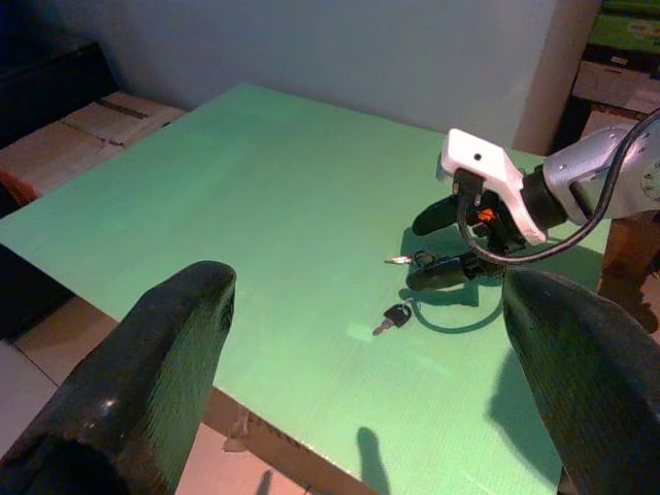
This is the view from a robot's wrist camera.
I want to know how far the point at x=403, y=337 is from the camera.
a: 2.2 inches b: 4.1 inches c: 14.6 inches d: 7.8 inches
-> c
Taking depth into account, what's the distance between the point at x=429, y=303 and the point at x=347, y=366?
a: 2.3 inches b: 4.0 inches
-> b
How far into the scene is the point at x=233, y=258, counting from the camera?
a: 17.3 inches b: 28.3 inches
-> a
Please determine whether the point at x=135, y=447 is closer to the camera than the point at x=347, y=366.
a: Yes b: No
-> a
